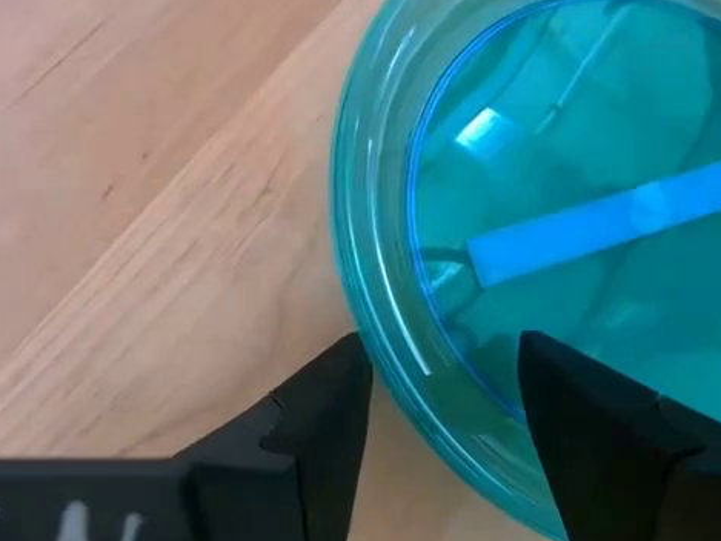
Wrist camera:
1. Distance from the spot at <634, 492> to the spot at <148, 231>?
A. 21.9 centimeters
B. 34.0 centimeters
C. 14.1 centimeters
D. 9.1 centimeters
D
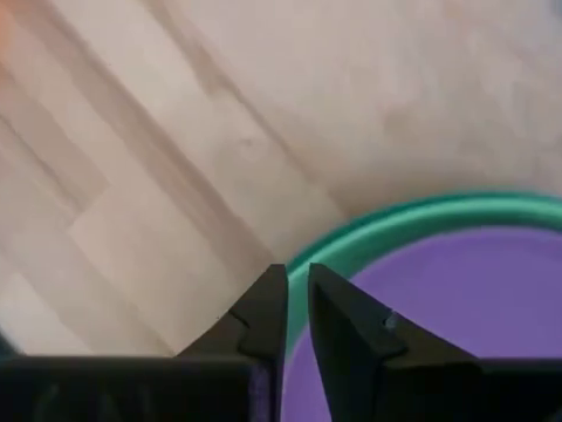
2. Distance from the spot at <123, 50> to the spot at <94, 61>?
1.8 centimeters
